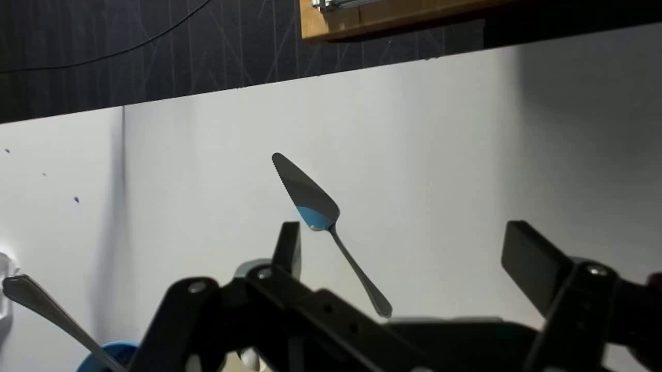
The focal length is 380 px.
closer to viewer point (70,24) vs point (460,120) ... point (460,120)
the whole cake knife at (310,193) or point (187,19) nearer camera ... the whole cake knife at (310,193)
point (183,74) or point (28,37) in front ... point (183,74)
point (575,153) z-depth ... 0.36 meters
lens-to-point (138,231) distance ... 0.60 meters
